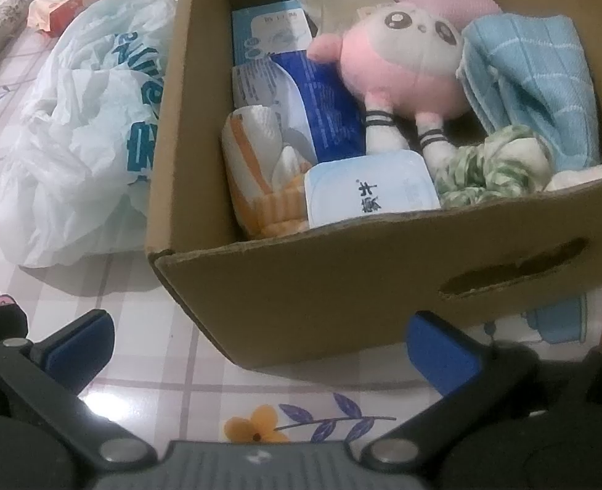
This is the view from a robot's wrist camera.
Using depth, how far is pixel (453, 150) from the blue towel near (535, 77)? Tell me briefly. The real-world distance between pixel (453, 150) and the blue towel near (535, 77) is approximately 7.6 cm.
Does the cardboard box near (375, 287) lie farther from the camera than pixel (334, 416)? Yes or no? no
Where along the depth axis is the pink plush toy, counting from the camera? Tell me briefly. Along the camera's viewing axis, the pink plush toy is 26.8 cm out.
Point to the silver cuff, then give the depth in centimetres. I can't see the silver cuff here.
